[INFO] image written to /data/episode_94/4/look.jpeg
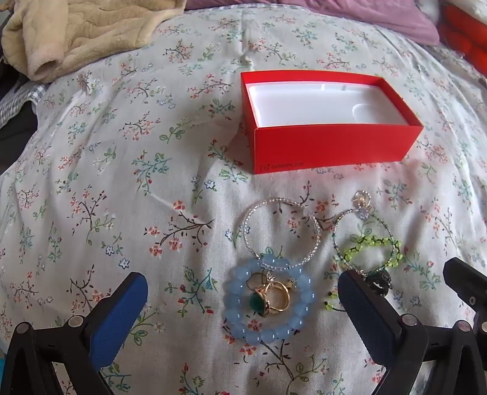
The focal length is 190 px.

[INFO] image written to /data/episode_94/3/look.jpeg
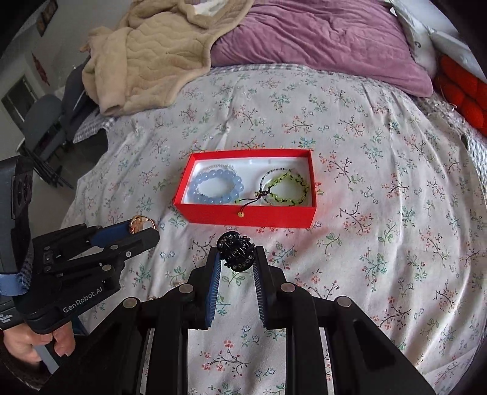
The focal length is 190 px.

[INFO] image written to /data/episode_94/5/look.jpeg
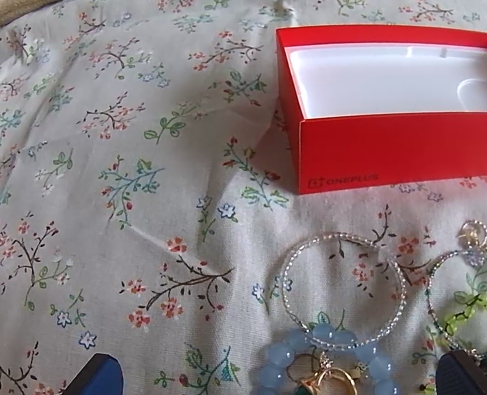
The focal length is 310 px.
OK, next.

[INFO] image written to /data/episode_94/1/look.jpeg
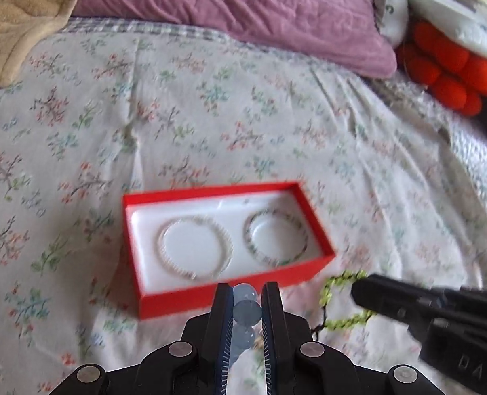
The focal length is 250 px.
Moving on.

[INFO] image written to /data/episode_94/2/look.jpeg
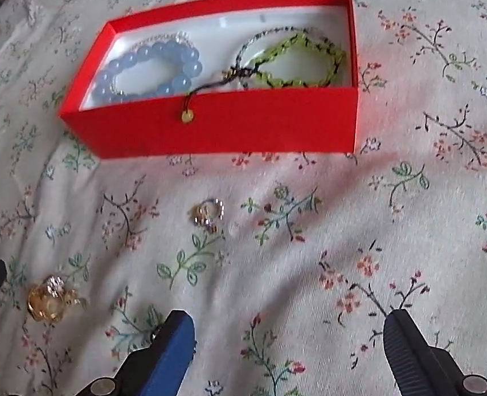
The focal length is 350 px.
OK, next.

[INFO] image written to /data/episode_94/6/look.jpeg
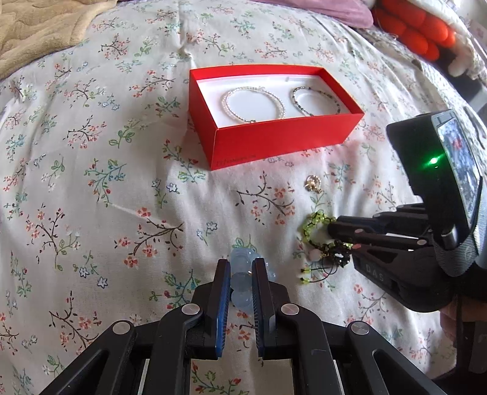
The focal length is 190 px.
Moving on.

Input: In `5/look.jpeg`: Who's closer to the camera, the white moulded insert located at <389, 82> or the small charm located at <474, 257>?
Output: the small charm
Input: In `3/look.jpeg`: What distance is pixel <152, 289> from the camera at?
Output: 23.6 centimeters
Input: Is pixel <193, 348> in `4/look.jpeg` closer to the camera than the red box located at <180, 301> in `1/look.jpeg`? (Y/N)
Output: Y
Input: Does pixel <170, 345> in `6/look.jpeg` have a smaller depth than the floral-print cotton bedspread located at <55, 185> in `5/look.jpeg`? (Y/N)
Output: Y
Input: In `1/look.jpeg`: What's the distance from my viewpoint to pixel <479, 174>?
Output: 48.9 centimeters
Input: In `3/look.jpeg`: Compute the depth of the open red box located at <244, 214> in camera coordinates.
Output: 22.1 centimeters
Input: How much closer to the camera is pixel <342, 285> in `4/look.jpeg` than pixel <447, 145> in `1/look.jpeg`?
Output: 39.9 centimeters
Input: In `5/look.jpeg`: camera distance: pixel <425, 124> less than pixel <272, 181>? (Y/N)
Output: Y
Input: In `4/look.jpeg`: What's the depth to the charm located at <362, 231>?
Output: 17.3 centimeters
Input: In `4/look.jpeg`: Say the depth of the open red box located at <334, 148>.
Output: 18.4 centimeters
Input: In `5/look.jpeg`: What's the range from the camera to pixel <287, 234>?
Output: 19.4 centimeters
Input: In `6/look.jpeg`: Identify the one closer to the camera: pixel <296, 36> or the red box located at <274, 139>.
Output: the red box located at <274, 139>
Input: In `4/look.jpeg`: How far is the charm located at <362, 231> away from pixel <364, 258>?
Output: 2.4 centimeters
